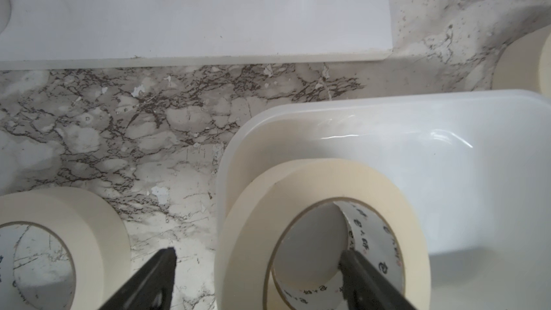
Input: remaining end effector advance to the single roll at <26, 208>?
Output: 5.5 centimetres
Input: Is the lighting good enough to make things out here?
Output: Yes, it's a bit dim and soft, but the main shapes are easy to make out.
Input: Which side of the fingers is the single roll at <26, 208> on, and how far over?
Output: left: 16.4 centimetres
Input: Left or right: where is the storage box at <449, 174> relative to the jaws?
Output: right
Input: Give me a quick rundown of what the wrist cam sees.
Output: A roll of cream tape sits in a white plastic container, with dark gripper tips at the bottom of the frame. More cream rolls are partly in view at the left and upper right. Everything is on a grey-and-white marbled surface, with a flat white object along the top edge.
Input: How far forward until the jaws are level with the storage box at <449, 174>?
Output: 10.2 centimetres
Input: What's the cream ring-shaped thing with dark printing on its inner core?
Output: A roll of masking tape
